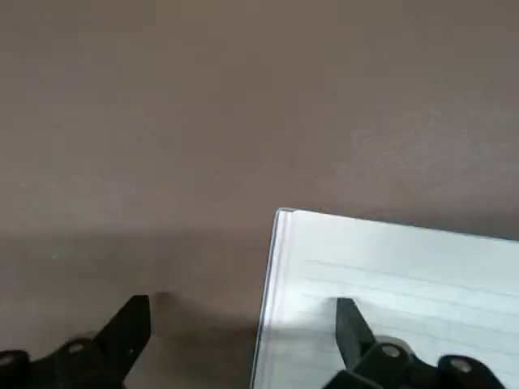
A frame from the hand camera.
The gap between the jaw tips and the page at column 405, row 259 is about 7.9 centimetres.
